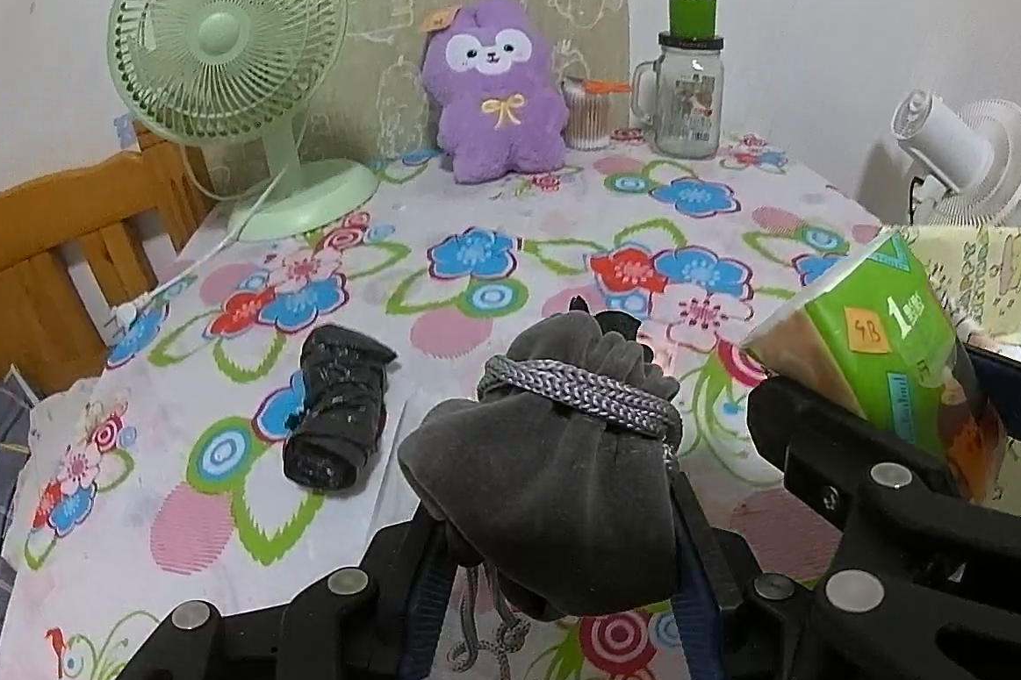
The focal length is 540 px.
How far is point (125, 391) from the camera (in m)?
0.300
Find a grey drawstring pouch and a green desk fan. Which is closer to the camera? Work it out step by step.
Grey drawstring pouch: pixel (557, 475), depth: about 8.8 cm
Green desk fan: pixel (233, 61), depth: about 32.8 cm
Comparison: 8.8 < 32.8
Answer: grey drawstring pouch
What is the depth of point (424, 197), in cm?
51.2
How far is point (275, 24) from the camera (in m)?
0.329
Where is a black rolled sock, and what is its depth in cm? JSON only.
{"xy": [334, 411], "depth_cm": 24.4}
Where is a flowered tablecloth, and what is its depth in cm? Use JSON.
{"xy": [461, 272], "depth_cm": 39.5}
